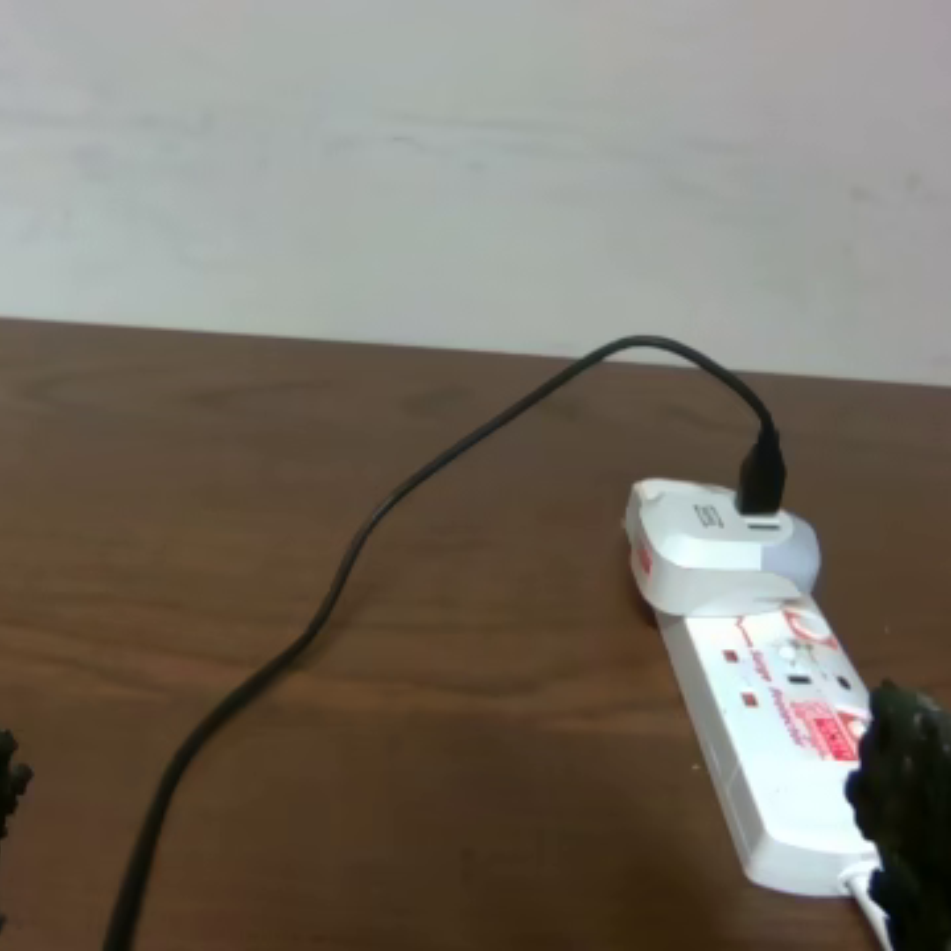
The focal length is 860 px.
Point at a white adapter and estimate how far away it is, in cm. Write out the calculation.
Pixel: (722, 566)
Edge pixels: (701, 487), (839, 895)
Apparent span = √((839 − 701)² + (895 − 487)²) = 431 px
Actual span ≈ 15.6 cm
Depth = focal length × actual span ÷ apparent span = 860 × 15.6 ÷ 431 = 31.1 cm
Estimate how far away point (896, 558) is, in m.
0.430
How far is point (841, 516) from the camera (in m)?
0.461
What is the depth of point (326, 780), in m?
0.295
